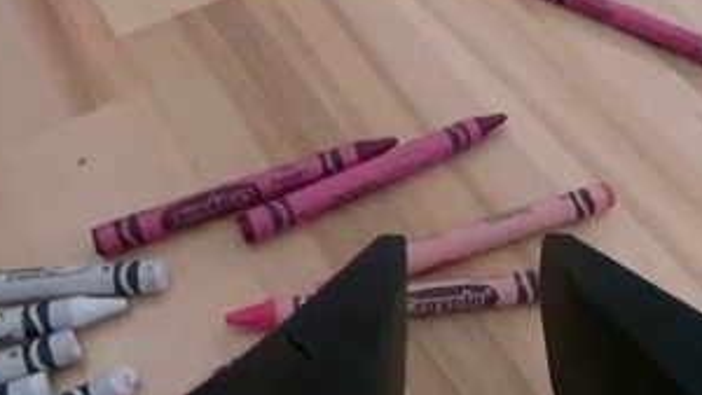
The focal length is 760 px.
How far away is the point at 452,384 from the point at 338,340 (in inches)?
5.20

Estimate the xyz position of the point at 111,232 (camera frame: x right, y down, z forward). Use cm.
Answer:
(-6.5, 0.9, 21.5)

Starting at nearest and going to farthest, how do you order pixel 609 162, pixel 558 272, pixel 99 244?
pixel 558 272 → pixel 99 244 → pixel 609 162

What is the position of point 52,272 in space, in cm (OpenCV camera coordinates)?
(-7.8, 1.9, 21.0)

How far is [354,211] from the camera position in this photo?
0.23 metres

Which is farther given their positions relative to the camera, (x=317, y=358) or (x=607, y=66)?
(x=607, y=66)

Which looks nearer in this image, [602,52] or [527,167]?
[527,167]

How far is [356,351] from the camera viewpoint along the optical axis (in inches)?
2.79

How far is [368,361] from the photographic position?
69mm

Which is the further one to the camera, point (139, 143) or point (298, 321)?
point (139, 143)

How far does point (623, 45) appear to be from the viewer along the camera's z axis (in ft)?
0.86

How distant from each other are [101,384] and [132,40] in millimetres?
119

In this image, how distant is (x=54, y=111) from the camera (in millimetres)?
244

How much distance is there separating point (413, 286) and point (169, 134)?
0.09 metres

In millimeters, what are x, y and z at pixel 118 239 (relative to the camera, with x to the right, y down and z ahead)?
(-63, 11, 215)

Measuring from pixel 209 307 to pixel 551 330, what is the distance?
127mm

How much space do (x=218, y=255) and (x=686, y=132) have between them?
0.15m

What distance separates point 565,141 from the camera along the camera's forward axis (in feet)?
0.79

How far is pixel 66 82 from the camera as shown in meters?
0.25

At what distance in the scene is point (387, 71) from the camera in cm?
25.5

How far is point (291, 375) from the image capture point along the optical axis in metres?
0.07

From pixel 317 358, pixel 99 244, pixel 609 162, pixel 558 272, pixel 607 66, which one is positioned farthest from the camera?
pixel 607 66

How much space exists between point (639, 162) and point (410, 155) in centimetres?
7.4
